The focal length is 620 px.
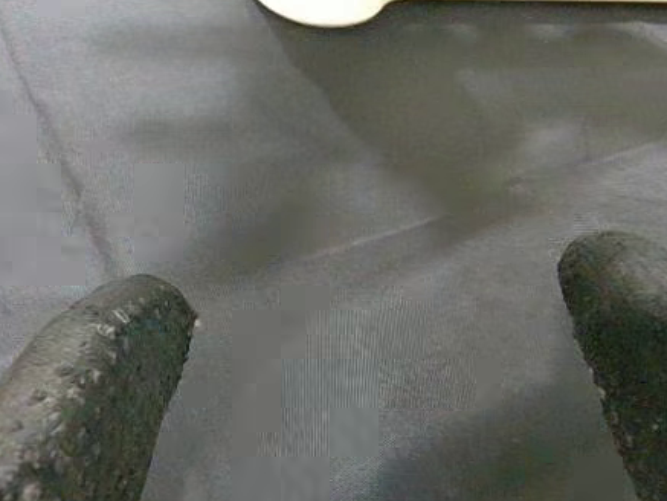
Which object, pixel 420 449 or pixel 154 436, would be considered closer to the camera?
pixel 154 436

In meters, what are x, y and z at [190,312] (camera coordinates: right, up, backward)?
(-0.024, -0.010, -0.103)

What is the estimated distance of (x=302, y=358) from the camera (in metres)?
0.17

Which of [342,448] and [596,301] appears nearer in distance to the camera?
[596,301]

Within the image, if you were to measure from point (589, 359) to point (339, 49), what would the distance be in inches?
7.40

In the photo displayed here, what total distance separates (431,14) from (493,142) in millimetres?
78

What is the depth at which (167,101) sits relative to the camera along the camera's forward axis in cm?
21.6

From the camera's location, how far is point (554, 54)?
279 millimetres

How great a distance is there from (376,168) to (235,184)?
0.164 feet

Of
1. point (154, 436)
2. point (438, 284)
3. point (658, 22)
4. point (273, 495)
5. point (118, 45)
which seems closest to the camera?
point (154, 436)

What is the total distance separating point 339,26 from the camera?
258 millimetres

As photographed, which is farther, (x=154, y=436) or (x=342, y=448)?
(x=342, y=448)

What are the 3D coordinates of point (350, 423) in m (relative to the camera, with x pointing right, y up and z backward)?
(0.005, -0.045, -0.162)

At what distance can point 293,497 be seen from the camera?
148mm

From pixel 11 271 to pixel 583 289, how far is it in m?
0.14

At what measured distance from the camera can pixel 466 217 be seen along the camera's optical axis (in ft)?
0.70

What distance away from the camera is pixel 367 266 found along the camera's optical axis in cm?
19.2

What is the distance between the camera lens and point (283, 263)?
7.33 inches

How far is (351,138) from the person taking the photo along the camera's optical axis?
8.79 inches

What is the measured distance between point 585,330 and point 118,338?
67mm

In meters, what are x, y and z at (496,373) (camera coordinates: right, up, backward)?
(0.047, -0.035, -0.179)

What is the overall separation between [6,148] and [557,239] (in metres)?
0.18

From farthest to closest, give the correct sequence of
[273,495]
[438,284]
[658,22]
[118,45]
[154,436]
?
[658,22]
[118,45]
[438,284]
[273,495]
[154,436]
